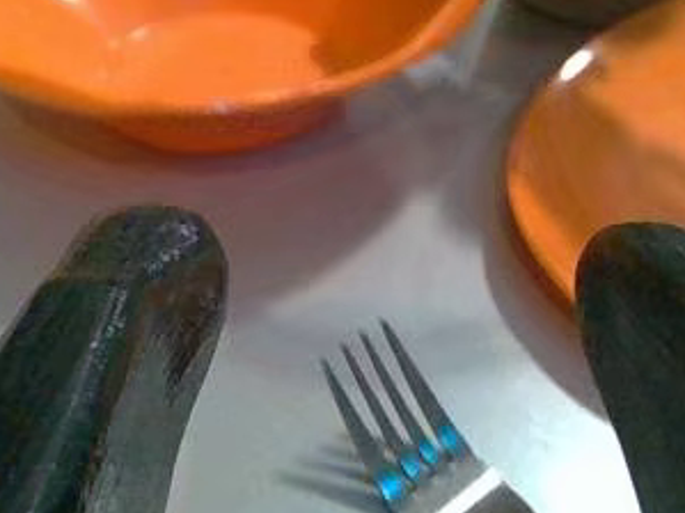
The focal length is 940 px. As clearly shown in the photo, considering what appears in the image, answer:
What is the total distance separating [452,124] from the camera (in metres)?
0.33

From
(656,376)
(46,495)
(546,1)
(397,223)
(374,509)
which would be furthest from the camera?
(546,1)

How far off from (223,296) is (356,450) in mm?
138

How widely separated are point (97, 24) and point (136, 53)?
0.02m

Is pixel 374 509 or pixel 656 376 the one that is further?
pixel 374 509

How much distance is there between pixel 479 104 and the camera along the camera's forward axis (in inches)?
13.24

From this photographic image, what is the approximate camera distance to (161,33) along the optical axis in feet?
1.21

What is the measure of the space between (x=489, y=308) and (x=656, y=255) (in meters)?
0.18

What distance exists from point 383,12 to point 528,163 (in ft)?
0.30

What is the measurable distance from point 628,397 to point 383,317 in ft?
0.55

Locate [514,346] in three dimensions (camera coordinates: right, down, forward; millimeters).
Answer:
(46, 24, 256)

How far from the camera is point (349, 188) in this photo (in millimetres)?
303

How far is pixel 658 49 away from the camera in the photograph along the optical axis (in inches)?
13.65

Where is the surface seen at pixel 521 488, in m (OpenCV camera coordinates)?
(0.042, 0.054, 0.227)

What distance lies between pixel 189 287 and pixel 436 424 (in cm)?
15.5

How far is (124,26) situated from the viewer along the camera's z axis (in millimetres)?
365

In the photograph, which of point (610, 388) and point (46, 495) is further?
point (610, 388)

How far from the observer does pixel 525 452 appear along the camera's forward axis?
0.766 feet

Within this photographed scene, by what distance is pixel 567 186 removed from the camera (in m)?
0.29

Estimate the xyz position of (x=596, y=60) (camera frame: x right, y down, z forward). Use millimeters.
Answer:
(94, -72, 340)

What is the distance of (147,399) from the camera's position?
3.01 inches

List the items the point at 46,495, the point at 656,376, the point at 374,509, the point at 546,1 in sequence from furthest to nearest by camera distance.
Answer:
the point at 546,1
the point at 374,509
the point at 656,376
the point at 46,495
